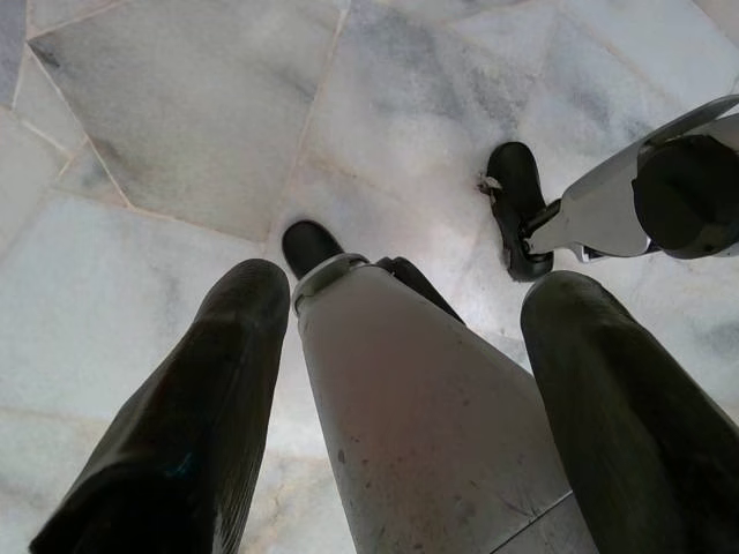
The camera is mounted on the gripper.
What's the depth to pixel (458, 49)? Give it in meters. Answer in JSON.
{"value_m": 0.615}
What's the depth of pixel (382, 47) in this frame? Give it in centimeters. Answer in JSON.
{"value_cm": 59.8}
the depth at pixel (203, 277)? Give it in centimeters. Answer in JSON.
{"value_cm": 61.0}
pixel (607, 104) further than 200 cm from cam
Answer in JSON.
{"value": false}
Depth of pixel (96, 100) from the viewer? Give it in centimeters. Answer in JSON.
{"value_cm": 55.4}
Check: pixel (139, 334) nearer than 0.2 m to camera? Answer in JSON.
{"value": false}
